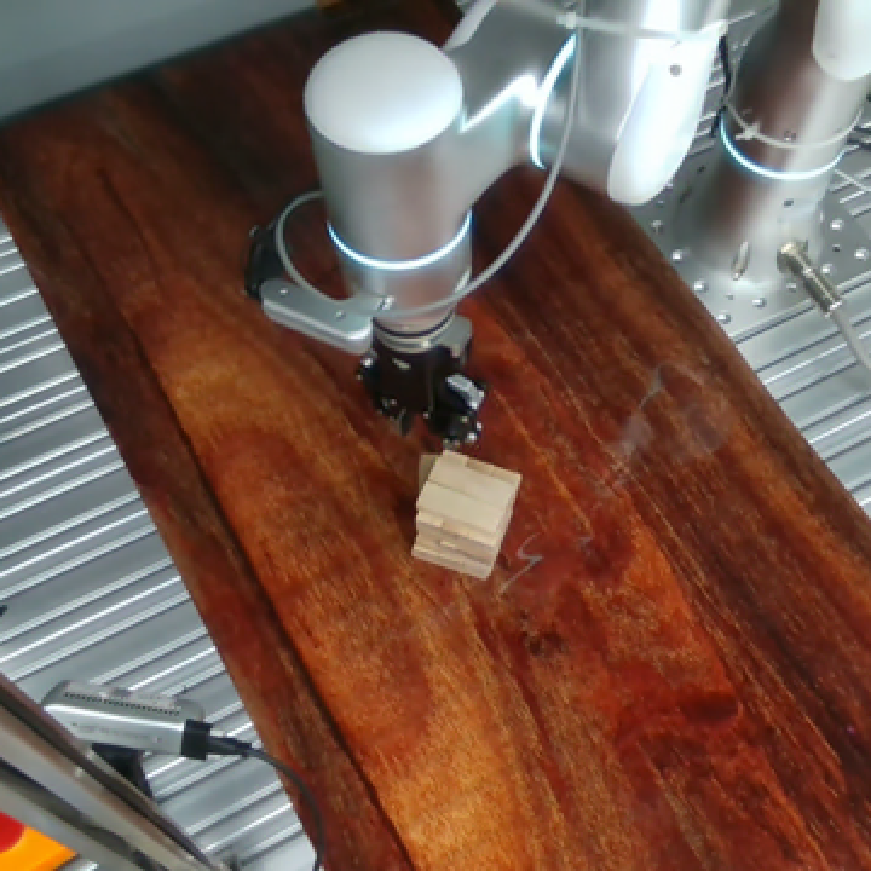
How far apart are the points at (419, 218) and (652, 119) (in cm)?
15.9
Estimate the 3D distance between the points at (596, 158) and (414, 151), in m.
0.124
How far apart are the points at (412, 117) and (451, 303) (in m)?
0.194
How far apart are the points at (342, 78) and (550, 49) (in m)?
0.152
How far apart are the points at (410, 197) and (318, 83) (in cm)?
9.4
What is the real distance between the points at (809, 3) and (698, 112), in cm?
25.0
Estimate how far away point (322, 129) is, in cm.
66.4
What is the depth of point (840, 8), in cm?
88.3
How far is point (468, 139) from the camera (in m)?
0.698
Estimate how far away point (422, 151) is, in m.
0.672
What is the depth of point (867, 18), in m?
0.899
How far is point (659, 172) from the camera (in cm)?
72.6
